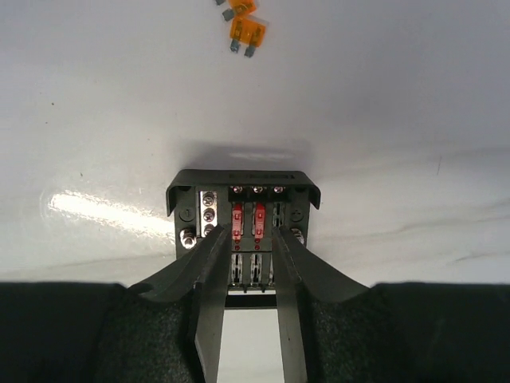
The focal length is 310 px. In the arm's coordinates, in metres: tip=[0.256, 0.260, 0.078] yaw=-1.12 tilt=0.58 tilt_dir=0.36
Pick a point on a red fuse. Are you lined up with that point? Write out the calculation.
Red fuse: at (237, 207)
Going straight down, the gripper lands at: (244, 202)
Gap right in the picture ≈ -0.004 m
Gap up in the picture ≈ -0.003 m
Picture right, in the arm's axes = (cos(yaw), sin(yaw)) = (cos(-1.12), sin(-1.12)) = (0.436, -0.900)
Picture up, in the arm's axes = (-sin(yaw), cos(yaw)) = (0.900, 0.436)
Move = gap right × picture right + gap up × picture up = -0.004 × (0.436, -0.900) + (-0.003) × (0.900, 0.436) = (-0.004, 0.002) m
Goal = tip + move = (0.256, 0.260) + (-0.004, 0.002) = (0.252, 0.262) m
Length of the move = √((-0.004)² + 0.002²) = 0.004 m
Lined up (within 0.02 m)? 0.004 < 0.02, so yes
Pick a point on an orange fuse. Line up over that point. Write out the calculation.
Orange fuse: at (247, 31)
Going straight down, the gripper lands at: (244, 202)
Gap right in the picture ≈ 0.003 m
Gap up in the picture ≈ 0.096 m
Picture right, in the arm's axes = (cos(yaw), sin(yaw)) = (cos(-1.12), sin(-1.12)) = (0.436, -0.900)
Picture up, in the arm's axes = (-sin(yaw), cos(yaw)) = (0.900, 0.436)
Move = gap right × picture right + gap up × picture up = 0.003 × (0.436, -0.900) + 0.096 × (0.900, 0.436) = (0.088, 0.039) m
Goal = tip + move = (0.256, 0.260) + (0.088, 0.039) = (0.344, 0.299) m
Length of the move = √(0.088² + 0.039²) = 0.096 m
Lined up to begin with (within 0.02 m)? 0.096 ≥ 0.02, so no
